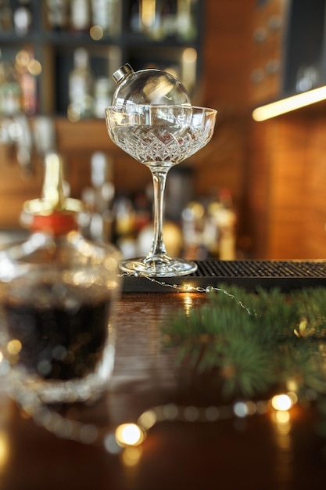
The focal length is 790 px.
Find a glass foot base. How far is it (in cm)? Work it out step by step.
Location: (159, 267)
Edges: (119, 265), (196, 268)
Size in pixels = √((196 - 119)² + (268 - 265)²) = 77 px
Actual size ≈ 7.4 cm
Distance = focal length × actual size / size in pixels = 790 × 7.4 / 77 = 75.9 cm
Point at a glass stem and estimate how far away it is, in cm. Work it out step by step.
Location: (159, 214)
Edges: (158, 257), (159, 169)
Size in pixels = √((159 - 158)² + (257 - 169)²) = 88 px
Actual size ≈ 8.6 cm
Distance = focal length × actual size / size in pixels = 790 × 8.6 / 88 = 77.2 cm
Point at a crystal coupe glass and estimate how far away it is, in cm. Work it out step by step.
Location: (160, 156)
Edges: (159, 276), (160, 106)
Size in pixels = √((160 - 159)² + (276 - 106)²) = 170 px
Actual size ≈ 16.2 cm
Distance = focal length × actual size / size in pixels = 790 × 16.2 / 170 = 75.3 cm
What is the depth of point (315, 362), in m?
0.530
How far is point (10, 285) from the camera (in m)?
0.532
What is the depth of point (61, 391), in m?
0.513
